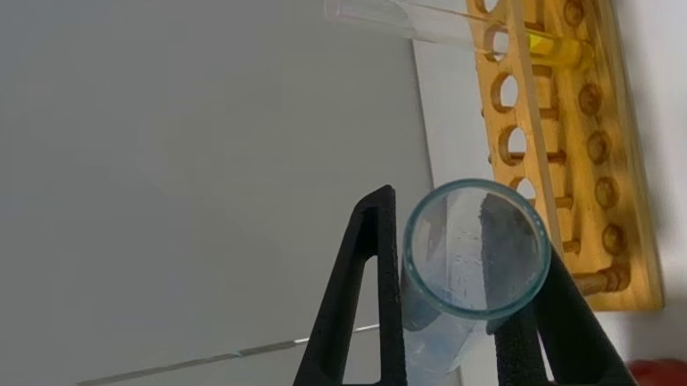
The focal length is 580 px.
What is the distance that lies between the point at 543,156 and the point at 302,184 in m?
0.225

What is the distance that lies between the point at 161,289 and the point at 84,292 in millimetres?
49

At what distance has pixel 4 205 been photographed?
1.284ft

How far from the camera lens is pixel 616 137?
1.088 feet

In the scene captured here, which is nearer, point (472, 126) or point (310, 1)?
point (472, 126)

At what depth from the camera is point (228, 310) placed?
1.420 ft

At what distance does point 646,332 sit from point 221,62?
14.25 inches

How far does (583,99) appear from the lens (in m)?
0.355

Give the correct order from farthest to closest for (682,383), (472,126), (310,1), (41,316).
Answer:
(310,1)
(472,126)
(41,316)
(682,383)

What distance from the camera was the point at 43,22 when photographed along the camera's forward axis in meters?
0.422

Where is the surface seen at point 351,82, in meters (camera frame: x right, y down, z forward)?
(0.008, -0.096, 0.511)

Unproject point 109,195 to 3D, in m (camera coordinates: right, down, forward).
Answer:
(-0.162, 0.002, 0.417)

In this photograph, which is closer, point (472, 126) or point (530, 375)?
point (530, 375)

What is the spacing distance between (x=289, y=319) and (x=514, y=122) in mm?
238

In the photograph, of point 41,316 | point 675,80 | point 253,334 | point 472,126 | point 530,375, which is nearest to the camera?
point 530,375

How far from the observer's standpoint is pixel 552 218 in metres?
0.292

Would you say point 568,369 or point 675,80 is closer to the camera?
point 568,369

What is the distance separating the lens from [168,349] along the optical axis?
0.412 m

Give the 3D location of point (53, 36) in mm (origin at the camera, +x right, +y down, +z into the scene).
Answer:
(-200, -108, 422)

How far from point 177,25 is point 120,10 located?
0.132 ft

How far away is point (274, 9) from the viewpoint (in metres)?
0.494

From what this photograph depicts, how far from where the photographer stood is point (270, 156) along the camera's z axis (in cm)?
46.9

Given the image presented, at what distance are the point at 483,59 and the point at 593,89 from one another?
79mm
